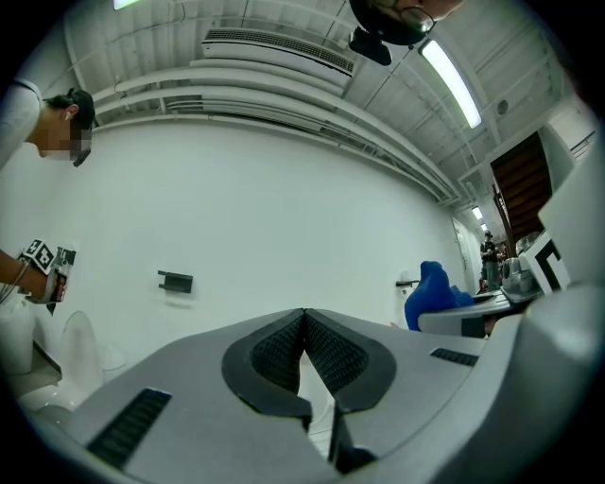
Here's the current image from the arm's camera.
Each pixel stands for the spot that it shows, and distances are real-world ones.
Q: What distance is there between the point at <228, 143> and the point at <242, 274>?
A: Close to 123.2 centimeters.
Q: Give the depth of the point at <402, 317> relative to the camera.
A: About 111.7 centimeters.
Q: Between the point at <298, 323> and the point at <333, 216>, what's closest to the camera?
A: The nearer one is the point at <298, 323>.
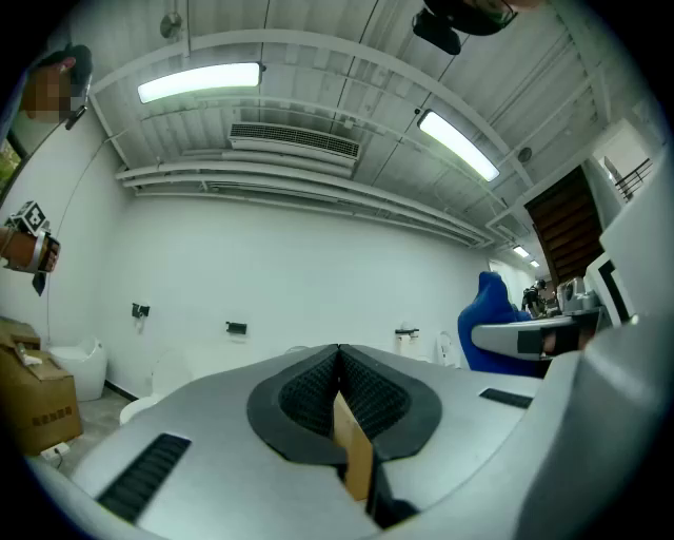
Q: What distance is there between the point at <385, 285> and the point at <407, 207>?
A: Close to 118.8 centimeters.
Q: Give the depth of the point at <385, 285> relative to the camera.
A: About 200.2 centimeters.
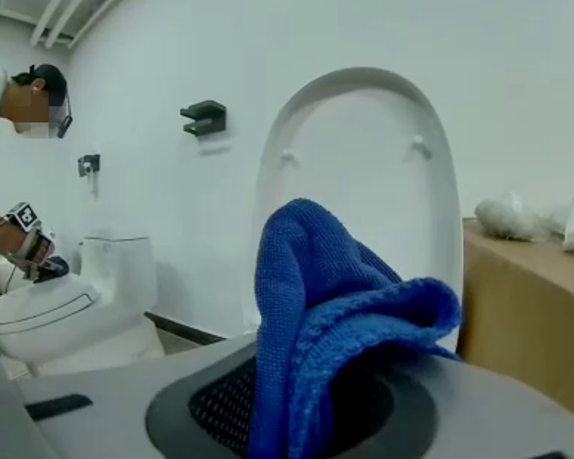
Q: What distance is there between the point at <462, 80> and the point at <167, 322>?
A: Close to 170.8 centimeters.
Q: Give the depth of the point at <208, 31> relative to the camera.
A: About 84.5 centimeters.
